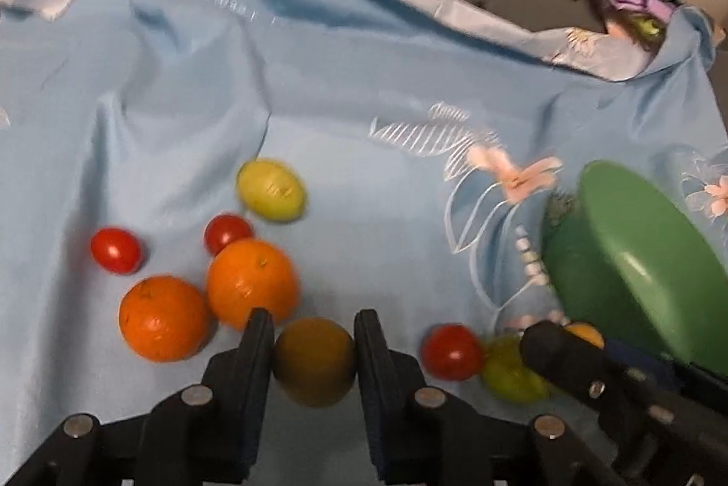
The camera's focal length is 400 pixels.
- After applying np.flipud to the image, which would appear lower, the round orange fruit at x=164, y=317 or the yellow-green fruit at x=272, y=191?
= the yellow-green fruit
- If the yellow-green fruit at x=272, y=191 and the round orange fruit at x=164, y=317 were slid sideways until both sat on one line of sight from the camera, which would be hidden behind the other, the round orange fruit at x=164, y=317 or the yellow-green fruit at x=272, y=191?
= the yellow-green fruit
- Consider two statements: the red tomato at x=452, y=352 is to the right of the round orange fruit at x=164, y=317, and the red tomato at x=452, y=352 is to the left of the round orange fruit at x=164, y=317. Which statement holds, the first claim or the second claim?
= the first claim
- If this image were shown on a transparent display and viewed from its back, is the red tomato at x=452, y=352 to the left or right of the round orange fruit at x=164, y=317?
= left
